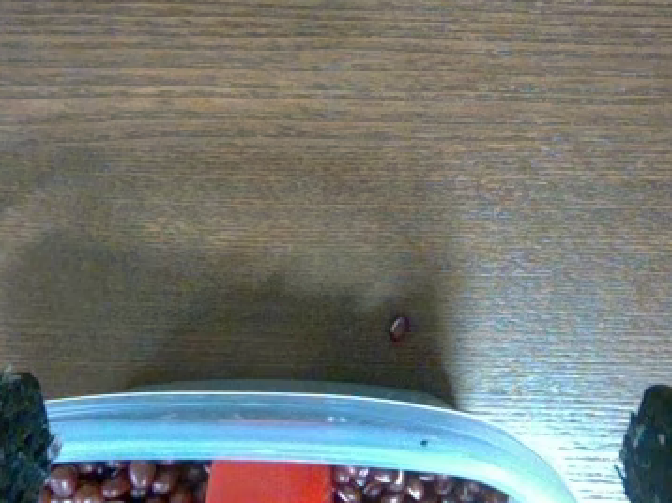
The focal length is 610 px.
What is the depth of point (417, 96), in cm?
19.7
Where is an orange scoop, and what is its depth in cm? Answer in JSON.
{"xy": [265, 492], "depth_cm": 14.8}
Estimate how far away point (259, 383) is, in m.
0.20
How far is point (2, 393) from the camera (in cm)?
8.4
